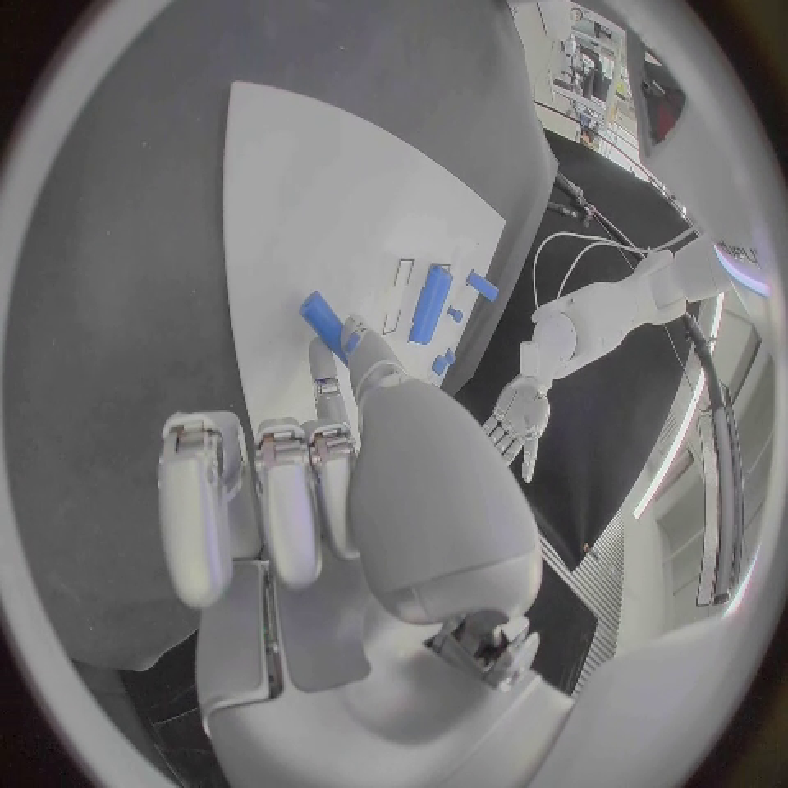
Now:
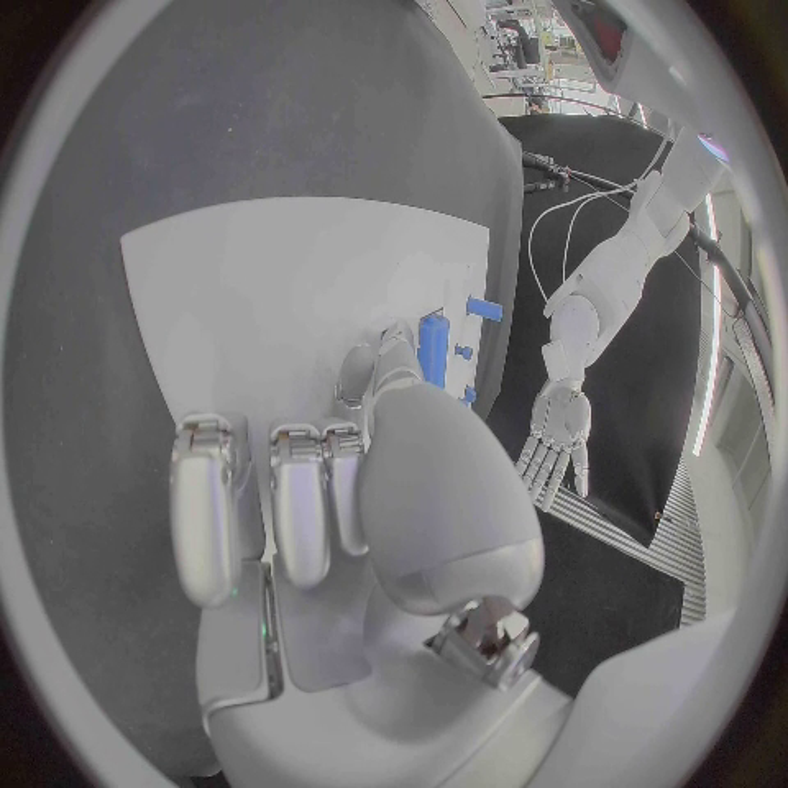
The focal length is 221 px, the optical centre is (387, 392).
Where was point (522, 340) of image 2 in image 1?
[508, 329]
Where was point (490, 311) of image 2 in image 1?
[487, 290]
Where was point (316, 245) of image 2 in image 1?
[373, 167]
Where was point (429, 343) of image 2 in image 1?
[431, 289]
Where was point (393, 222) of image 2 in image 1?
[431, 177]
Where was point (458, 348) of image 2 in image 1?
[451, 309]
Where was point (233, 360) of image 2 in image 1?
[288, 226]
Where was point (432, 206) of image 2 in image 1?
[465, 178]
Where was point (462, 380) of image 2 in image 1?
[447, 339]
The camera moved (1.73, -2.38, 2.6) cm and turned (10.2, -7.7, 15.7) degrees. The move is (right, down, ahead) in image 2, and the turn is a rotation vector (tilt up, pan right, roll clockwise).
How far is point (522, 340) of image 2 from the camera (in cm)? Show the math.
Match in image 1: (508, 329)
Lens distortion: too large to triangulate
Depth by eye ≈ 74.0 cm
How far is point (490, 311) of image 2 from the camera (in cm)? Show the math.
Match in image 1: (487, 290)
Lens distortion: too large to triangulate
Depth by eye ≈ 24.0 cm
